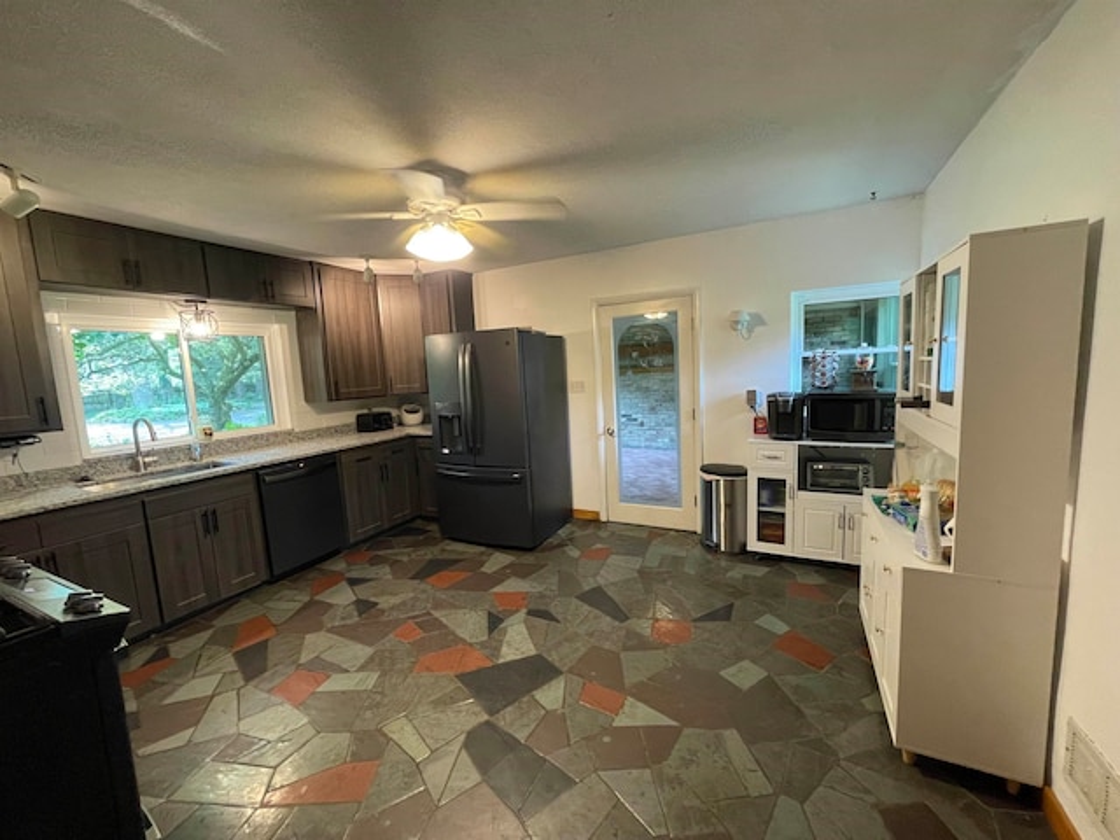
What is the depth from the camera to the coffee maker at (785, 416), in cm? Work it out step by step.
Opposite edges: (785, 392), (785, 440)
True span parallel to the image plane ~ 34.9 cm
Span in the image = 440 - 392 = 48 px
Focal length ~ 460 px
Distance = focal length * true span / span in the image = 460 * 34.9 / 48 = 334.5 cm
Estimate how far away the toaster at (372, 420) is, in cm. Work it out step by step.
Opposite edges: (355, 422), (394, 419)
True span parallel to the image plane ~ 40.1 cm
Span in the image = sqrt((394 - 355)**2 + (422 - 419)**2) = 39 px
Distance = focal length * true span / span in the image = 460 * 40.1 / 39 = 473.0 cm
